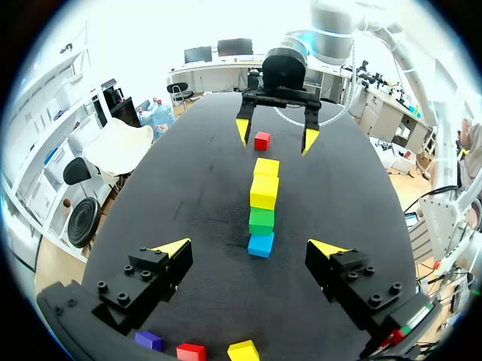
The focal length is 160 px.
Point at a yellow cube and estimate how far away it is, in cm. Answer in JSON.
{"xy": [263, 192], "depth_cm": 18.1}
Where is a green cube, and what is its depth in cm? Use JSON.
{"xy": [261, 218], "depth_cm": 19.0}
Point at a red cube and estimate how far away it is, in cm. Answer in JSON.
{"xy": [263, 138], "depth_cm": 35.0}
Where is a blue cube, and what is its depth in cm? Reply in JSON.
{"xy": [260, 244], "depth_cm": 19.6}
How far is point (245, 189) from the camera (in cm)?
29.7
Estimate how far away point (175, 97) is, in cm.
183.1
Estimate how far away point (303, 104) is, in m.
0.234
